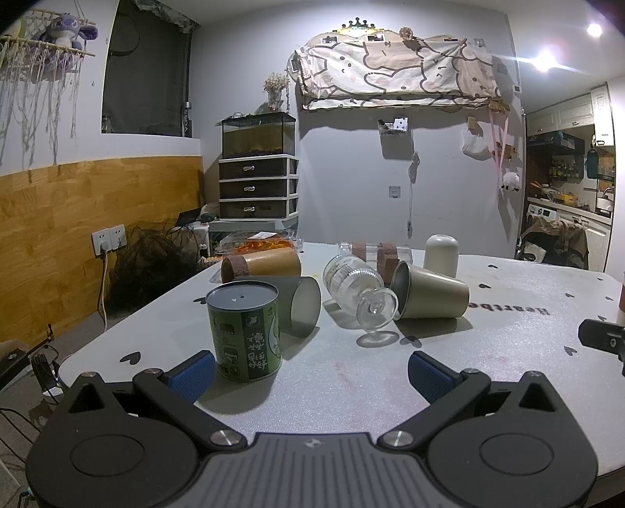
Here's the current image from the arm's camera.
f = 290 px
Query: Which sits closer to the camera, the dark grey cup near (301, 306) or the green can near (244, 331), in this frame?
Result: the green can
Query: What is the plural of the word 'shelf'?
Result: Shelves
Query: Does the camera see the grey table near (351, 374) at a greater distance than the white cup near (441, 256)?
Result: nope
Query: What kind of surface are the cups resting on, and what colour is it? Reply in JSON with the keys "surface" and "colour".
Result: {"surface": "table", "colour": "white"}
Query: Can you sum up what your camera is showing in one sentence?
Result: A black two-fingered gripper is in front of a white table holding a green can, several tipped-over cups and a clear glass vessel, in a home with a kitchen visible at the back right.
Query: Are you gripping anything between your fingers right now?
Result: No, your gripper's jaws are open and empty.
